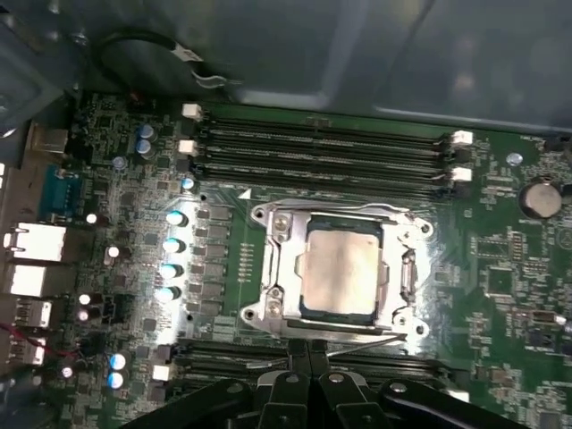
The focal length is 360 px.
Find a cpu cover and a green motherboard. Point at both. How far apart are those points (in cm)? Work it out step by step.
Cpu cover: at (399, 267), depth ≈ 19.2 cm
Green motherboard: at (133, 224), depth ≈ 19.6 cm
Gap in the image plane ≈ 14.8 cm
Depth gap = 19.6 − 19.2 = 0.4 cm
Total distance = √(gap in the image plane² + depth gap²) = √(14.8² + 0.4²) = 14.8 cm
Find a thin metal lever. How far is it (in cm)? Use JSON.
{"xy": [375, 343], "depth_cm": 19.1}
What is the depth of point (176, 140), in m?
0.203
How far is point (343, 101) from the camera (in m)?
0.197
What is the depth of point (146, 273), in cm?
19.4
